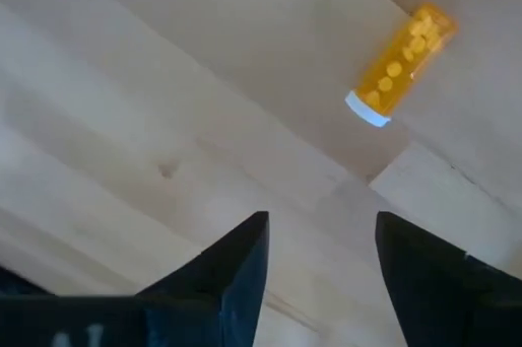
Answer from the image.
<question>What's the distance from the claw tips to the white cap?</question>
<answer>104 millimetres from the fingertips.</answer>
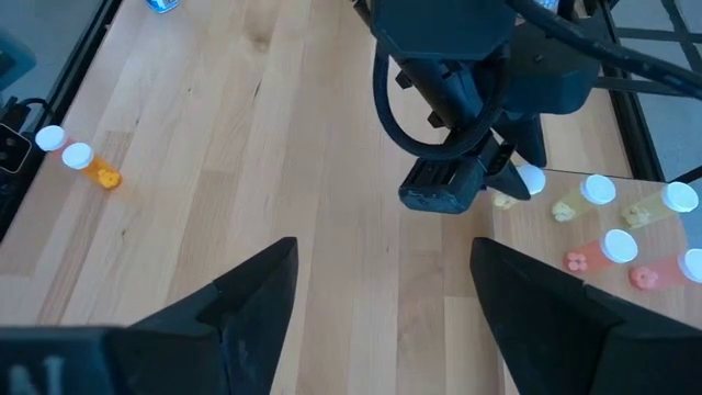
<question>What's the distance from the claw tips to the pink bottle @ (676, 270)?</question>
<answer>326 millimetres from the fingertips.</answer>
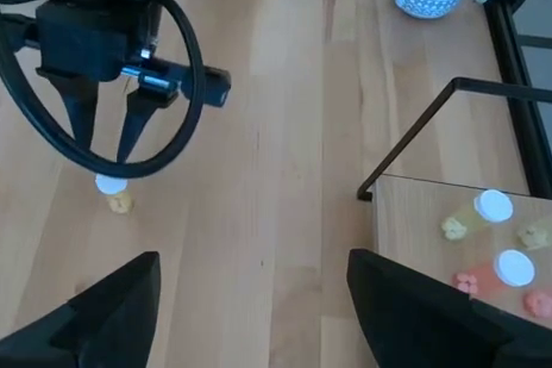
<question>What's the distance from the claw tips to the pale yellow bottle @ (489, 210)?</question>
<answer>284 millimetres from the fingertips.</answer>
